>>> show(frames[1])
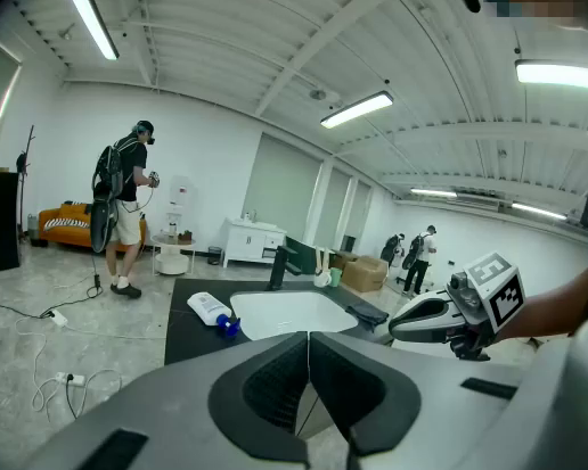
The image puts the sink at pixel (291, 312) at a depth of 60.1 centimeters.
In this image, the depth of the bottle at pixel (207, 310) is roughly 37.9 centimeters.
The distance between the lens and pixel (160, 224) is 253.9 centimeters.
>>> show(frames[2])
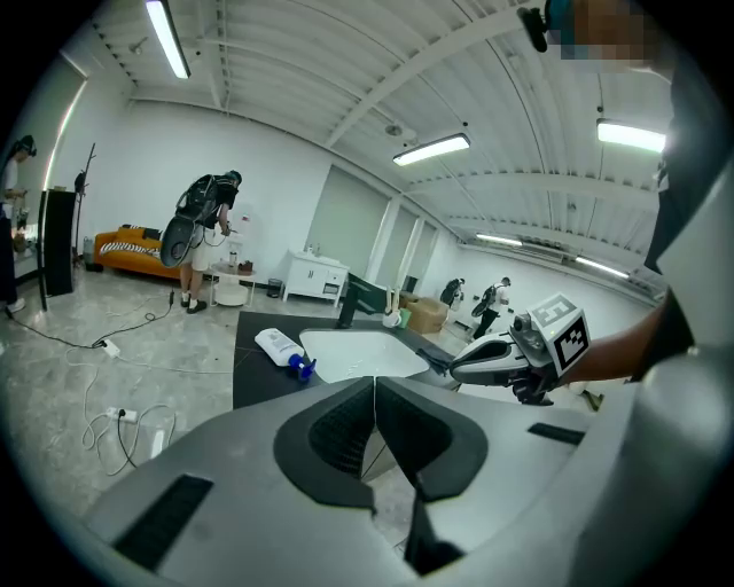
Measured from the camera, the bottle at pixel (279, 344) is 36.4 centimeters away.
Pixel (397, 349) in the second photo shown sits 70.5 centimeters from the camera.
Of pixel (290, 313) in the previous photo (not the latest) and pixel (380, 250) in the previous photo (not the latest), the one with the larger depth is pixel (380, 250) in the previous photo (not the latest).
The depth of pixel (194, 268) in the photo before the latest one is 240.4 centimeters.
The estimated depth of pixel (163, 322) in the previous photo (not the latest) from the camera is 115.6 centimeters.
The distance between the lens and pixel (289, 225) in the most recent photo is 274.1 centimeters.
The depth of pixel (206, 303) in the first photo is 40.3 centimeters.
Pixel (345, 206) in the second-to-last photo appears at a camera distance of 448.7 centimeters.
